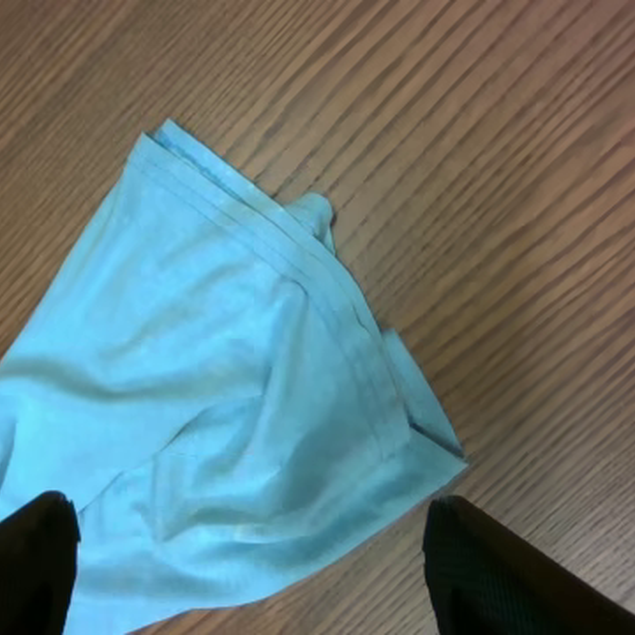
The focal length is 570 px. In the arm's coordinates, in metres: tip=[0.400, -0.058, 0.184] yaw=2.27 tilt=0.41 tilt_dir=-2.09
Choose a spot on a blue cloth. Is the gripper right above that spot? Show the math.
Blue cloth: at (209, 399)
Going straight down, the gripper lands at: (308, 371)
Error right in the picture ≈ -0.050 m
Error up in the picture ≈ -0.016 m
Picture right, in the arm's axes = (cos(yaw), sin(yaw)) = (cos(2.27), sin(2.27)) = (-0.644, 0.765)
Picture up, in the arm's axes = (-sin(yaw), cos(yaw)) = (-0.765, -0.644)
Move = error right × picture right + error up × picture up = -0.050 × (-0.644, 0.765) + (-0.016) × (-0.765, -0.644) = (0.044, -0.028) m
New position = tip + move = (0.400, -0.058) + (0.044, -0.028) = (0.444, -0.086) m
Length of the move = √(0.044² + (-0.028)²) = 0.052 m
Lined up (within 0.02 m)? 0.052 ≥ 0.02, so no
